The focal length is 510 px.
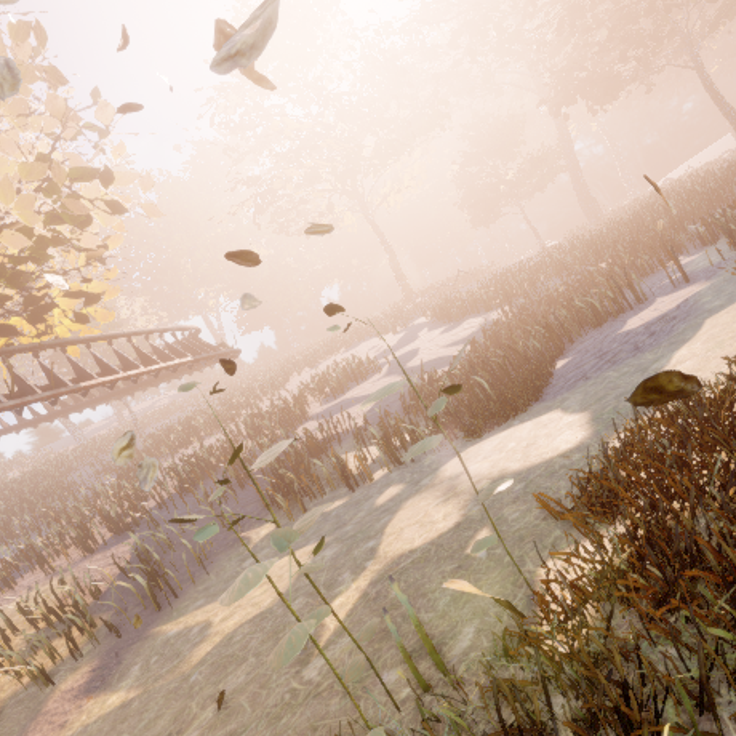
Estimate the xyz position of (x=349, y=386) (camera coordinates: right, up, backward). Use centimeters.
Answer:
(-75, -87, -2555)

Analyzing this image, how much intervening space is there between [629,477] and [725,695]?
9.16 ft

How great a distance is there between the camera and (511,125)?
140 ft

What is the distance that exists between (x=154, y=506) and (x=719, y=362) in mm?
20469

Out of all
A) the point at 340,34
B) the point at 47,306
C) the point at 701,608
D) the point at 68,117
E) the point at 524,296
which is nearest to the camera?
the point at 701,608

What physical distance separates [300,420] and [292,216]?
2333 cm

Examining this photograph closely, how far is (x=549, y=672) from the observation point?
11.8ft

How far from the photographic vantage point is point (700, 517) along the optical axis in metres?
4.17

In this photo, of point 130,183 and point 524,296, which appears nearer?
point 130,183

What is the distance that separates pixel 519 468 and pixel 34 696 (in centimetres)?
1098

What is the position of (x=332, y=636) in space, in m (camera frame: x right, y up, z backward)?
(-0.39, -3.26, -6.47)

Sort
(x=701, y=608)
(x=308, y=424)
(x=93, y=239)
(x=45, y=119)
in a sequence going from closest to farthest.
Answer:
(x=701, y=608) → (x=45, y=119) → (x=93, y=239) → (x=308, y=424)

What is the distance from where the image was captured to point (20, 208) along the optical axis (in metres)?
11.3

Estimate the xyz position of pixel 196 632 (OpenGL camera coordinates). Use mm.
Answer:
(-3125, -4925, -10191)

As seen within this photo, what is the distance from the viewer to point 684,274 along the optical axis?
13279 mm

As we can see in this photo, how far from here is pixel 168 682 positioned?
857cm

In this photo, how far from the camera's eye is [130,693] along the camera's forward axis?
9207mm

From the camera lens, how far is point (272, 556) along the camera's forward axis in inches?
478

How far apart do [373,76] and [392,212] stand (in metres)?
38.3

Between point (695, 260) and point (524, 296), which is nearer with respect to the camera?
point (695, 260)

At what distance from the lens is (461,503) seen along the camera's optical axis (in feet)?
26.3

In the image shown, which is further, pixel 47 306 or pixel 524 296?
pixel 524 296

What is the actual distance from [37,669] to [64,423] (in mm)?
49787
